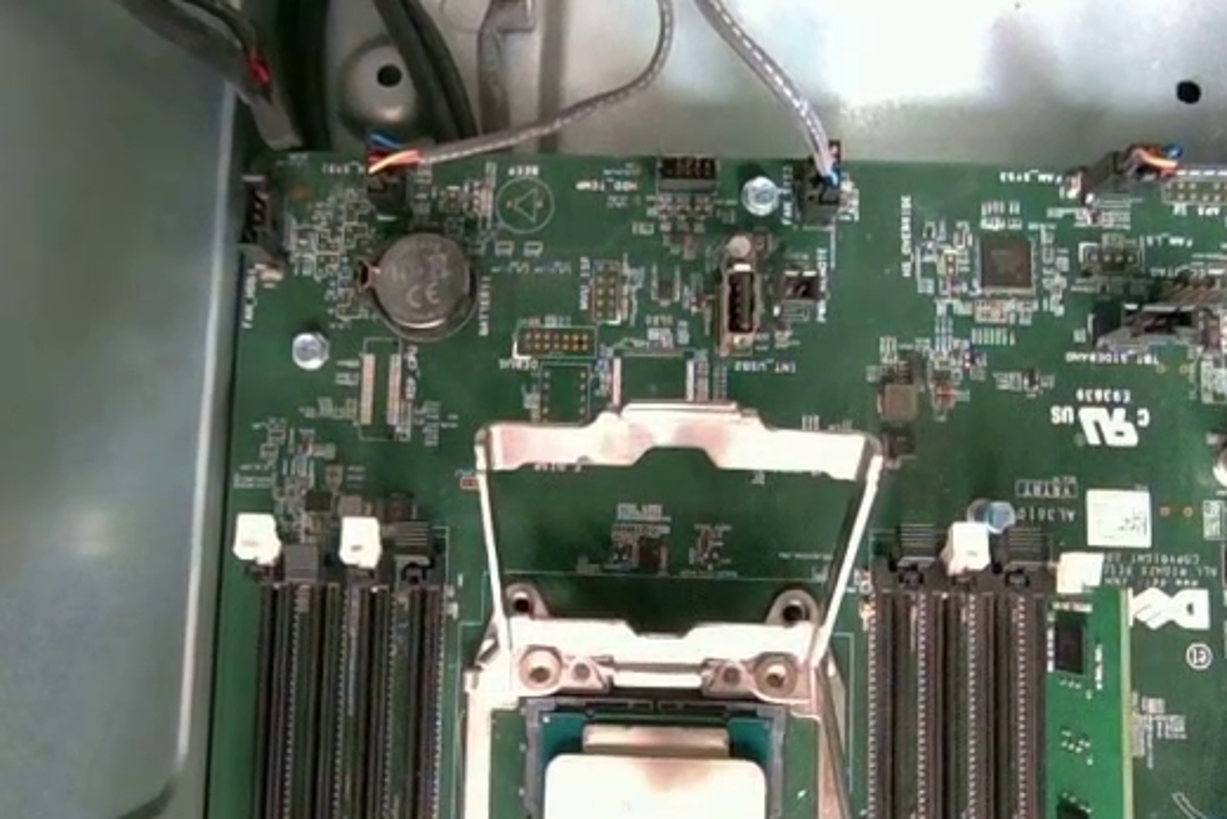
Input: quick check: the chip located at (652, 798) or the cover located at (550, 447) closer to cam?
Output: Checking the chip located at (652, 798) against the cover located at (550, 447), the one with less depth is the cover.
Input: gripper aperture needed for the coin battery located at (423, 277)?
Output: The estimated width of the coin battery located at (423, 277) is 2.2 cm.
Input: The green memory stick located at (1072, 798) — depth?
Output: Judging by eye, the green memory stick located at (1072, 798) is 17.0 cm from the camera.
